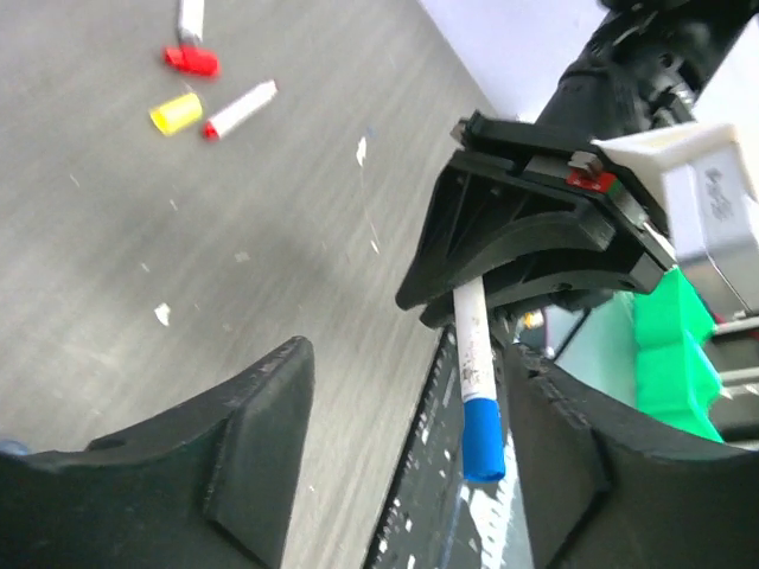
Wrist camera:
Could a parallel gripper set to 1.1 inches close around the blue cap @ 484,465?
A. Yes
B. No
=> A
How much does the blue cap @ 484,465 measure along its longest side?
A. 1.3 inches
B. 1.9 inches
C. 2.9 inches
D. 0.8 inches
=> A
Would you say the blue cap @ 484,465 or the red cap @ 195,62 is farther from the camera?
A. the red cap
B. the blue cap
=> A
